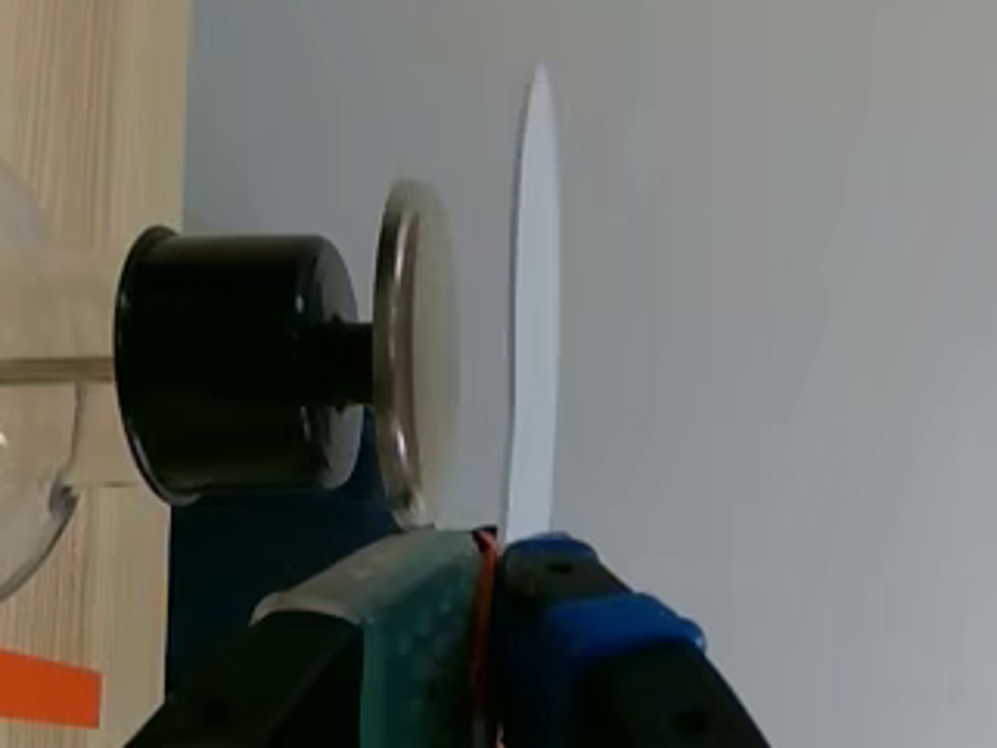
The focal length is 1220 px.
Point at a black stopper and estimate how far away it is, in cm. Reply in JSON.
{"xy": [243, 346], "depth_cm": 15.9}
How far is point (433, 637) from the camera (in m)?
0.113
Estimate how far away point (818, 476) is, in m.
1.058
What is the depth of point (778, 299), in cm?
97.8
